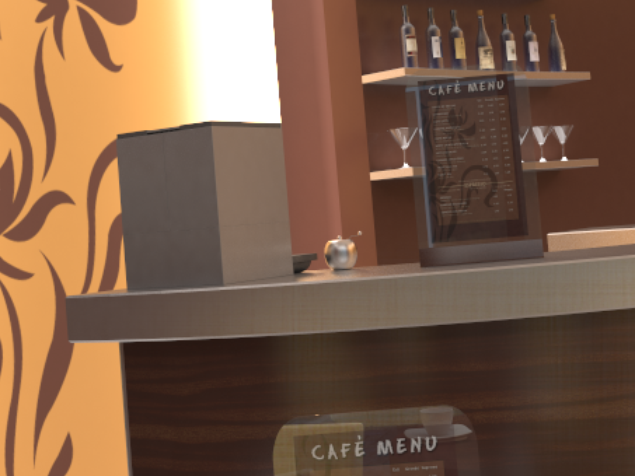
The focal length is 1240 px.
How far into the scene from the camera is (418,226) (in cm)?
260

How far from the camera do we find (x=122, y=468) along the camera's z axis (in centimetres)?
518

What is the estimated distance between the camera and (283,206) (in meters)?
2.76

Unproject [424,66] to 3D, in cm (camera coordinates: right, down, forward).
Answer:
(49, -78, 563)

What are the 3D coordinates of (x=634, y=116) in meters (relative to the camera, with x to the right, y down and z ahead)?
(1.66, -0.64, 6.45)

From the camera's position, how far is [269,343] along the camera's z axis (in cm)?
248

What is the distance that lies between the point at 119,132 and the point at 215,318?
2.93 m

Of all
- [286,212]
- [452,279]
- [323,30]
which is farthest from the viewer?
[323,30]

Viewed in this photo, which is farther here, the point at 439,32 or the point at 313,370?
the point at 439,32

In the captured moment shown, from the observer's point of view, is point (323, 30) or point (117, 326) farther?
point (323, 30)

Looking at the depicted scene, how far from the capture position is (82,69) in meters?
5.11

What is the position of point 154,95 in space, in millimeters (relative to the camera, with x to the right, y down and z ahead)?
(-710, -623, 5430)

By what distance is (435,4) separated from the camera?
5.70 meters

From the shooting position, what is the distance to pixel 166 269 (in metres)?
2.66

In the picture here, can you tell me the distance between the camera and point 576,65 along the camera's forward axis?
6.25m

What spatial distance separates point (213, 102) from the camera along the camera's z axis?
18.8 ft

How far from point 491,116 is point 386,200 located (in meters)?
2.83

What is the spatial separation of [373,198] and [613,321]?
9.84 ft

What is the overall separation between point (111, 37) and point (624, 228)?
2.29 m

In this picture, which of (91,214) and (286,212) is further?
(91,214)

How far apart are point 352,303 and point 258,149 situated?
1.62 feet

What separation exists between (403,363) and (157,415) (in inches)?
21.5

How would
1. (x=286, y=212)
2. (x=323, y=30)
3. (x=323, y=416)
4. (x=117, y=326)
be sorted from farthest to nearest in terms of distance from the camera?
(x=323, y=30)
(x=286, y=212)
(x=117, y=326)
(x=323, y=416)
